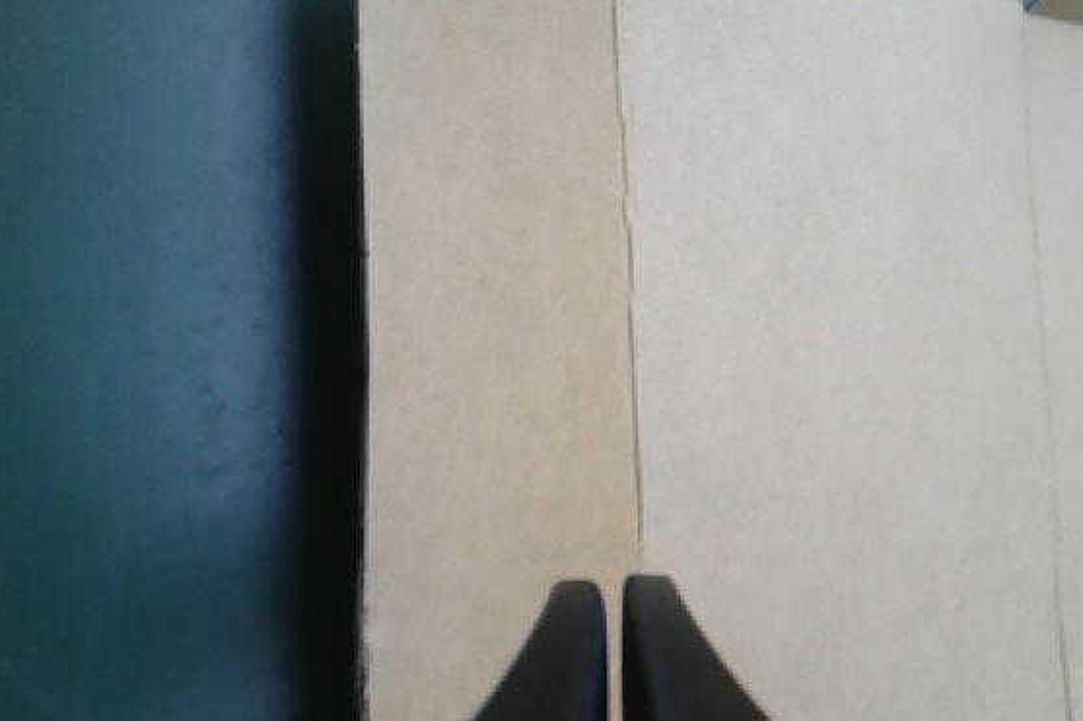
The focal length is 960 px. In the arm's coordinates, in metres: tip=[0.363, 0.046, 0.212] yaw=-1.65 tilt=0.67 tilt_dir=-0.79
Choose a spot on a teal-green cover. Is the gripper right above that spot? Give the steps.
Teal-green cover: pixel (177, 284)
Spot straight below the gripper: (365, 592)
Offset right in the image ≈ -0.044 m
Offset up in the image ≈ 0.074 m
Image right, in the arm's axes = (cos(yaw), sin(yaw)) = (cos(-1.65), sin(-1.65)) = (-0.079, -0.997)
Image up, in the arm's axes = (-sin(yaw), cos(yaw)) = (0.997, -0.079)
Move = offset right * image right + offset up * image up = -0.044 * (-0.079, -0.997) + 0.074 * (0.997, -0.079) = (0.077, 0.038) m
Target = tip + move = (0.363, 0.046) + (0.077, 0.038) = (0.440, 0.084) m
Distance to move = sqrt(0.077^2 + 0.038^2) = 0.086 m
Lined up (within 0.02 m)? 0.086 >= 0.02, so no
